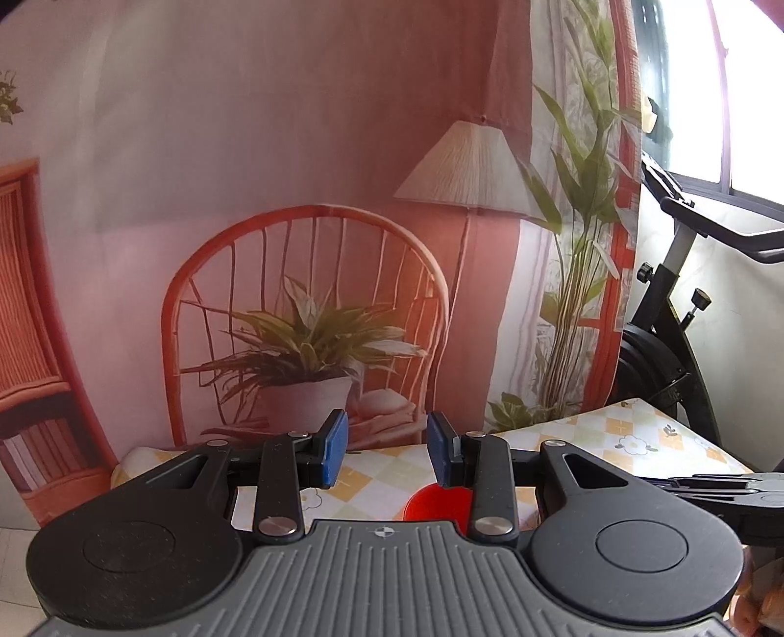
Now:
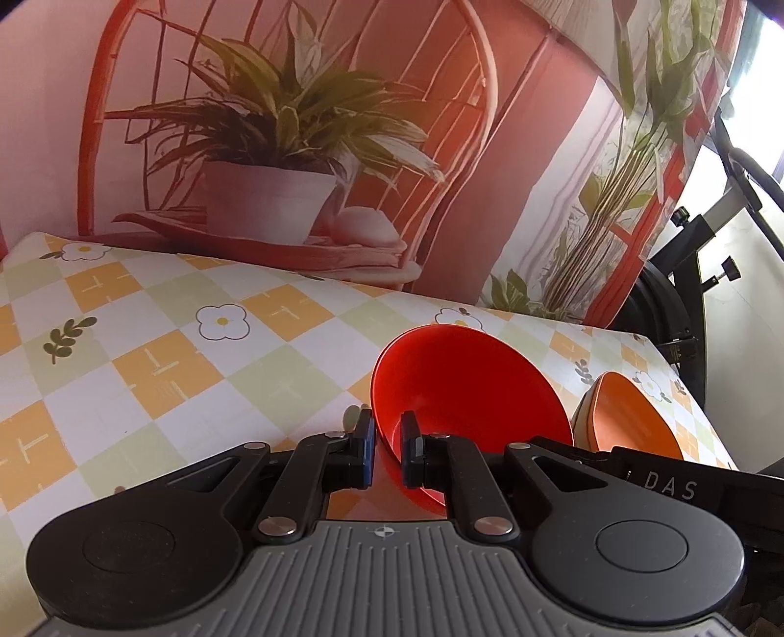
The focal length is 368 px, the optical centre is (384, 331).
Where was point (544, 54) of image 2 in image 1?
[471, 230]
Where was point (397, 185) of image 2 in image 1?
[394, 369]
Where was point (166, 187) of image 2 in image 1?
[235, 409]
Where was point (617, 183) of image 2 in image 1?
[570, 288]
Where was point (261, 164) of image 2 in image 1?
[298, 383]
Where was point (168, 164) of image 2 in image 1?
[234, 395]
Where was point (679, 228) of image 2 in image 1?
[647, 283]
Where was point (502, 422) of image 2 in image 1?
hidden
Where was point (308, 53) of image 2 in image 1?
[306, 306]
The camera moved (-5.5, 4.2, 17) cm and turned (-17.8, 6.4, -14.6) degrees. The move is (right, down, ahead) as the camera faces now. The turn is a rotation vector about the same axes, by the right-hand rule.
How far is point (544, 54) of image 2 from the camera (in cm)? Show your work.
Same point in image 1: (471, 230)
Lens distortion: too large to triangulate
Estimated depth ≈ 29.2 cm
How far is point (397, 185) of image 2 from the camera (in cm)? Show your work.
Same point in image 1: (394, 369)
Lens distortion: too large to triangulate
Estimated depth ≈ 39.5 cm
